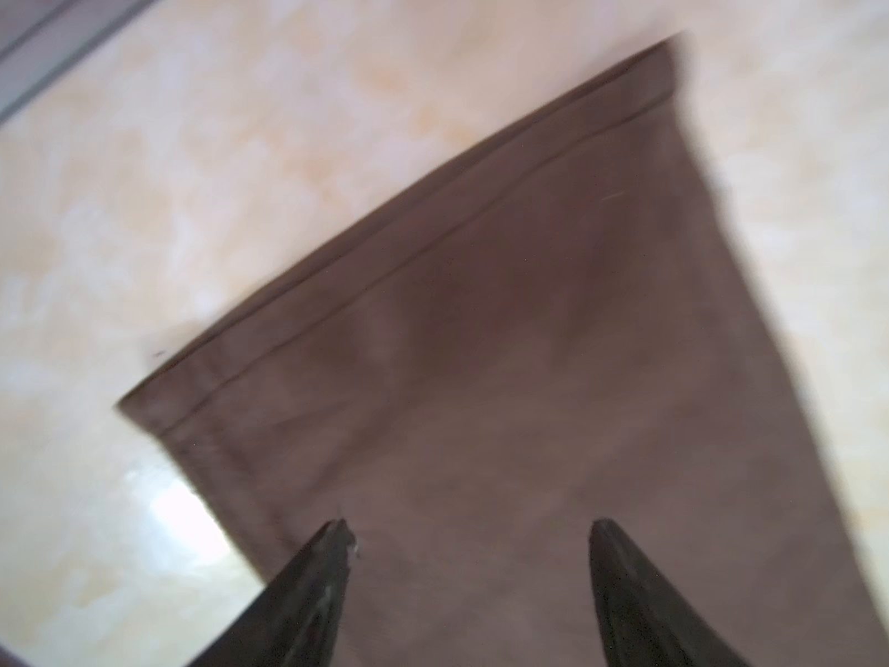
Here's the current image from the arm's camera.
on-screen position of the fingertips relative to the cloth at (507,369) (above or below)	below
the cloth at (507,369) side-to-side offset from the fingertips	right 15 mm
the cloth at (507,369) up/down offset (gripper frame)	up 13 mm
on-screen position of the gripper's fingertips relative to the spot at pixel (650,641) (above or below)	above
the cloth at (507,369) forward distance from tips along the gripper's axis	56 mm
